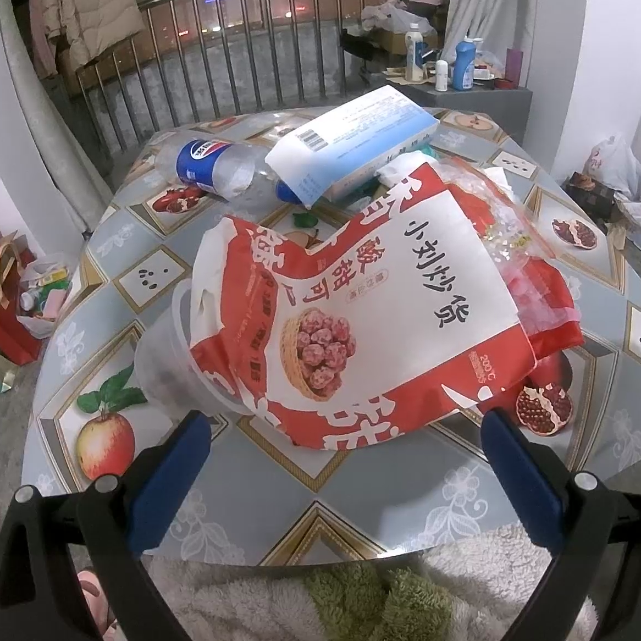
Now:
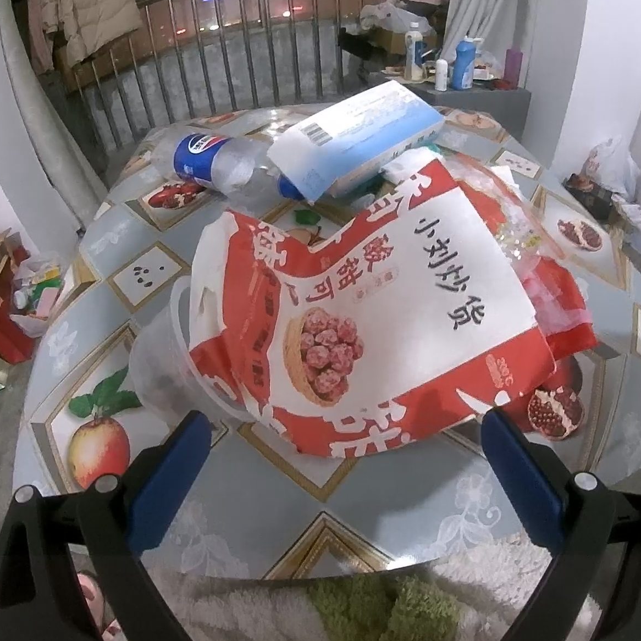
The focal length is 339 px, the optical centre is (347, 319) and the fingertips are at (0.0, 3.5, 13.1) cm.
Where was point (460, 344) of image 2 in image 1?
[445, 342]
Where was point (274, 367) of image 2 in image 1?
[271, 364]
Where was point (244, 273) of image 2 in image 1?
[242, 276]
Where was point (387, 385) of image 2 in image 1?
[377, 381]
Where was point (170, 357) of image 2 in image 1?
[172, 355]
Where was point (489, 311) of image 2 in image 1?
[473, 310]
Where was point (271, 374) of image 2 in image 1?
[268, 370]
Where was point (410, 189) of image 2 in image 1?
[402, 193]
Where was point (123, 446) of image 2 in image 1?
[128, 439]
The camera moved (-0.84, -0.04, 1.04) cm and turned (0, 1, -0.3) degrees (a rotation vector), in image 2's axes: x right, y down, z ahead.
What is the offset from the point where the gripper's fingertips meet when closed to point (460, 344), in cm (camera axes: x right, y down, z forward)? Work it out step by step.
Same point in image 1: (445, 342)
Lens distortion: too large to triangulate
Depth by eye ≈ 16.6 cm
Right of the camera ≈ 5.8 cm
Down from the camera ≈ 1.3 cm
From the fingertips = (right, down, depth) − fingertips = (5.8, 1.3, 16.6) − (0.0, 3.5, 13.1) = (5.8, -2.2, 3.5) cm
Between the fingers? no
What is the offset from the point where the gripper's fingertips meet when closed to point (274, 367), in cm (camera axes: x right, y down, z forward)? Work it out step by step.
Same point in image 1: (271, 364)
Lens distortion: small
Without the rotation = (271, 364) rotated by (0, -1, 0.3) degrees = (265, 364)
Parallax in x = 265 − 274 = -9 px, too small to triangulate
Depth by eye ≈ 19.6 cm
Right of the camera = (x − centre x) × depth / focal length = (274 − 347) × 19.6 / 339 = -4.2 cm
Down from the camera = (y − centre y) × depth / focal length = (367 − 319) × 19.6 / 339 = 2.8 cm
From the fingertips = (right, down, depth) − fingertips = (-4.2, 2.8, 19.6) − (0.0, 3.5, 13.1) = (-4.2, -0.7, 6.5) cm
Between the fingers? no
